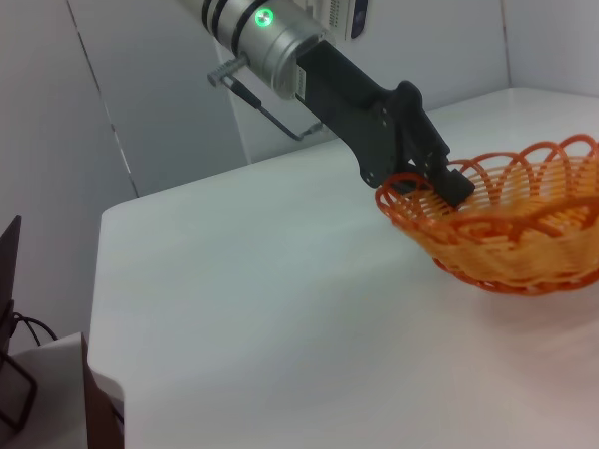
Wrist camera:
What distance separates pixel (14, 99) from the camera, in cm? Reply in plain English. Pixel (14, 99) lies at roughly 105.1 cm from the camera.
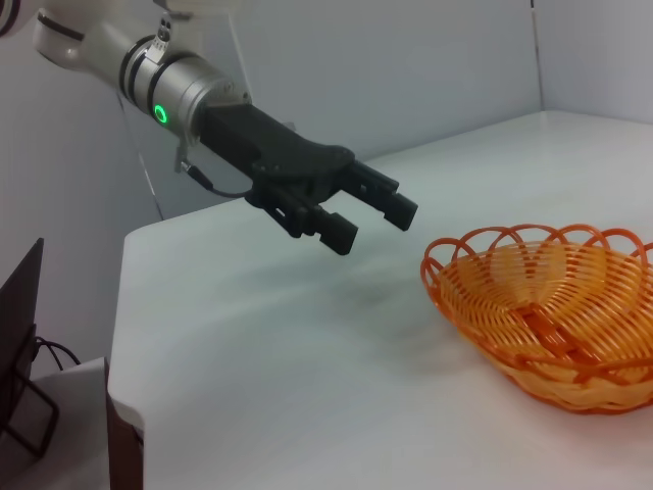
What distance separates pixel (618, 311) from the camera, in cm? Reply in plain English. Pixel (618, 311) lies at roughly 33.4 cm from the camera.
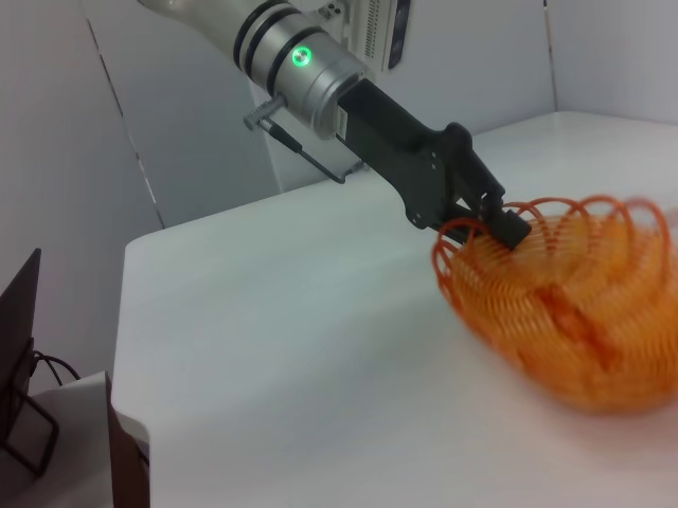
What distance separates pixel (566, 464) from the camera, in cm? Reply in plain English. Pixel (566, 464) lies at roughly 27.5 cm from the camera.
